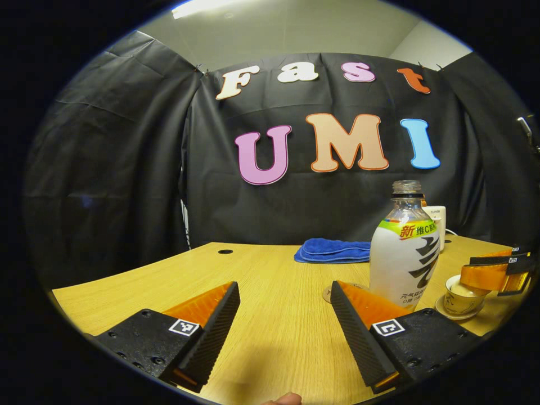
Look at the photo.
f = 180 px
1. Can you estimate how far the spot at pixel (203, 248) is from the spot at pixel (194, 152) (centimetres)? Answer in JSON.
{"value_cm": 51.4}
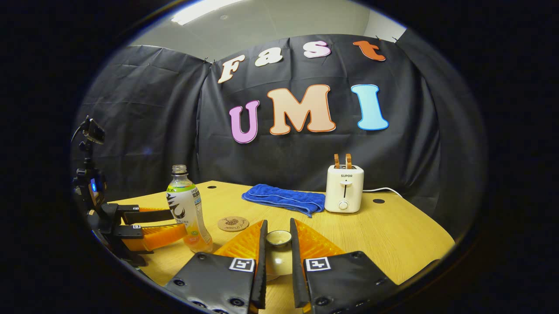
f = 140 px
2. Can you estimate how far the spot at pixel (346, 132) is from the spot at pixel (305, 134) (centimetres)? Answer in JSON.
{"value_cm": 24.1}
